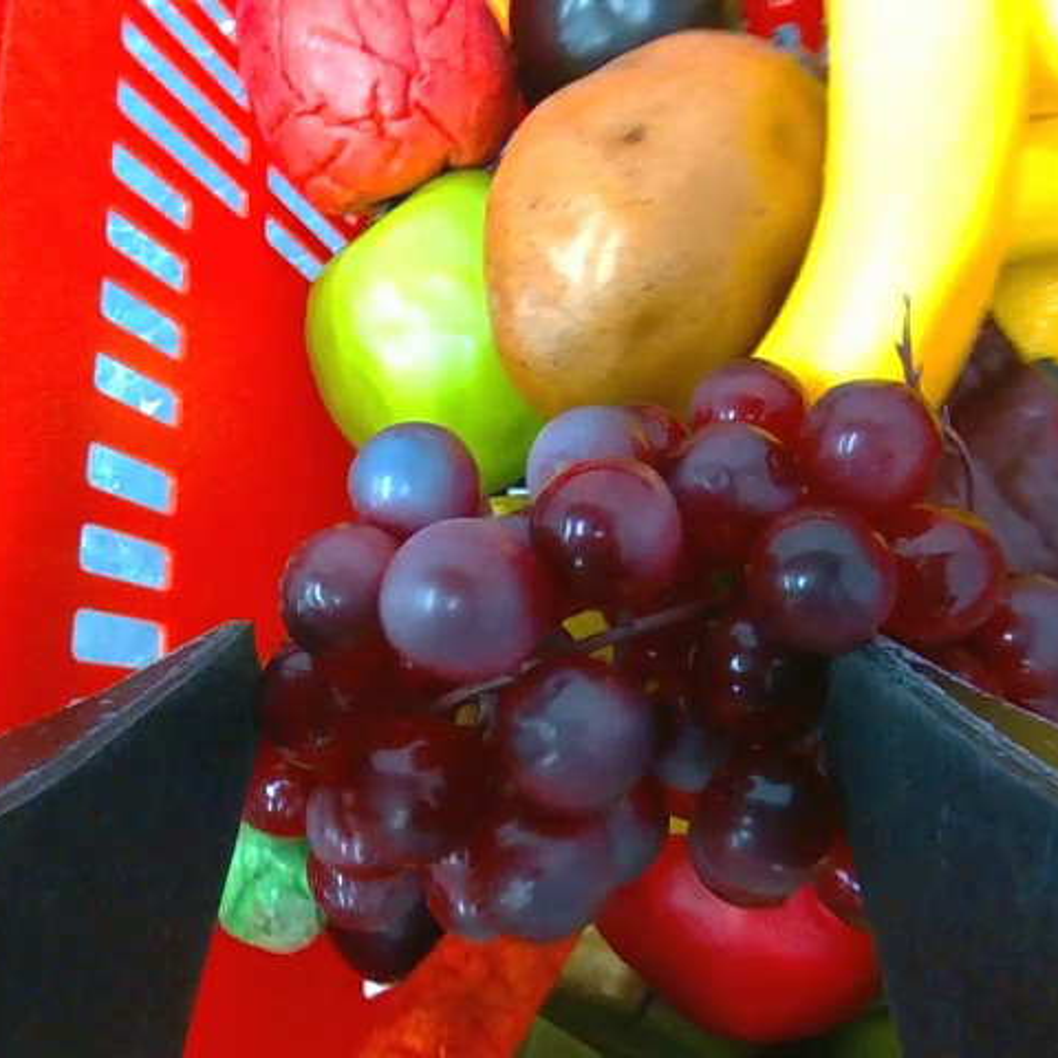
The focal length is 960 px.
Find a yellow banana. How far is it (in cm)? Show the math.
Location: (926, 60)
Edge pixels: (825, 179), (1004, 216)
Size in pixels = sqrt((1004 - 825)^2 + (216 - 179)^2) = 183 px
True size ≈ 3.2 cm
Distance from the camera = focal length * true size / size in pixels = 960 * 3.2 / 183 = 16.8 cm
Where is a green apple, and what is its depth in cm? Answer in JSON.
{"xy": [400, 336], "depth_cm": 21.3}
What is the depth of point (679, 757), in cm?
13.9
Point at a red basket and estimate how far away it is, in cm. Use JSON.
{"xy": [89, 247], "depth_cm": 18.1}
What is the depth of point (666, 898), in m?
0.211
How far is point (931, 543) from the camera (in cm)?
13.4
